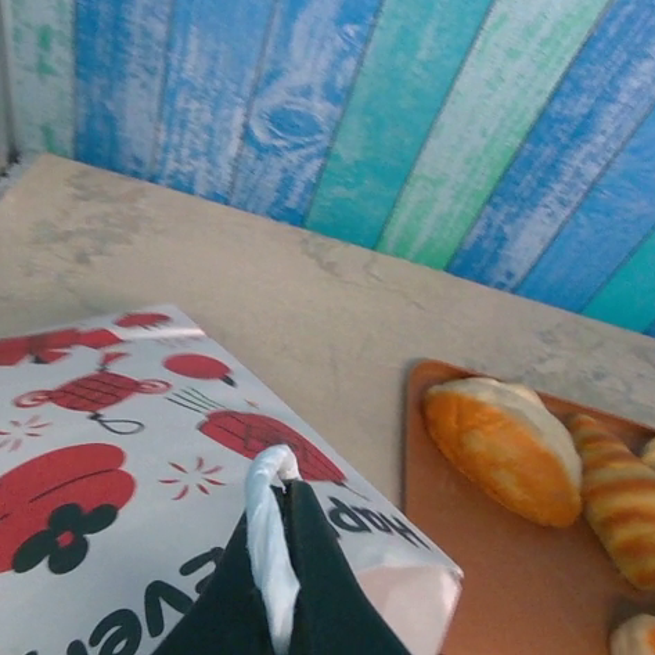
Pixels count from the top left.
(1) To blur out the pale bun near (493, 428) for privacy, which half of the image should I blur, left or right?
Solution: right
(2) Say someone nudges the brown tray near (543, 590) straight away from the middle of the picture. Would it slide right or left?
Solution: right
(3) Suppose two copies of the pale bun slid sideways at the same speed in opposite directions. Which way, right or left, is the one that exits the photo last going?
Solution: left
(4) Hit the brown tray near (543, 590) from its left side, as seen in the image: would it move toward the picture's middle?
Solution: no
